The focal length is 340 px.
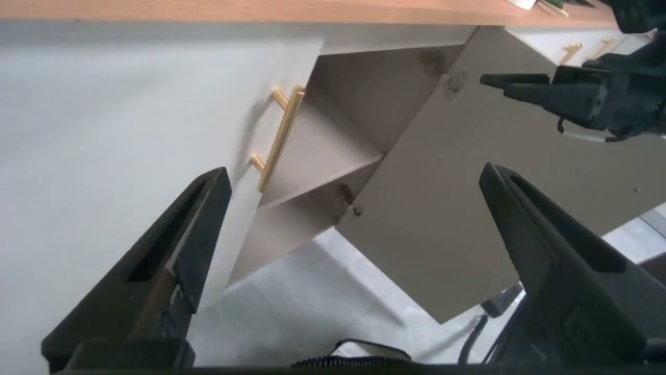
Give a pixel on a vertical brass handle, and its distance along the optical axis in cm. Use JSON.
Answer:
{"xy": [277, 141], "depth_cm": 34.3}

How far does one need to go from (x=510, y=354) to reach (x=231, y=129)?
0.56m

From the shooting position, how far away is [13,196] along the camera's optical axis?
0.687ft

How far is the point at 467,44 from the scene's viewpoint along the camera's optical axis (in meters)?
0.57

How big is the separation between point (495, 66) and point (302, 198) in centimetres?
57.3

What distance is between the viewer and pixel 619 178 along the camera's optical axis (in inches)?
20.43

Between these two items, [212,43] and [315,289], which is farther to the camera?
[315,289]

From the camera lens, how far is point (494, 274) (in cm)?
72.5

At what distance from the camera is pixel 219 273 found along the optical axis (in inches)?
24.10

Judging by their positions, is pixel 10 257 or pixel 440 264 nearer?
pixel 10 257

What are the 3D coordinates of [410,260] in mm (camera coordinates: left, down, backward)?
(-193, 176, -845)

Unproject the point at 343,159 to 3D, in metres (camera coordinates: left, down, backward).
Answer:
(-0.022, -0.064, -0.712)

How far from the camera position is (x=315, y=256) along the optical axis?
1.02m

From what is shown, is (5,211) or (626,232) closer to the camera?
(5,211)

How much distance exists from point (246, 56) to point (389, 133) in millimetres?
521

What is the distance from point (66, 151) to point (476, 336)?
3.766 feet

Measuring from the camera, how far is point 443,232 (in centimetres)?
75.5

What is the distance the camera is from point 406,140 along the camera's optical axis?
713 millimetres
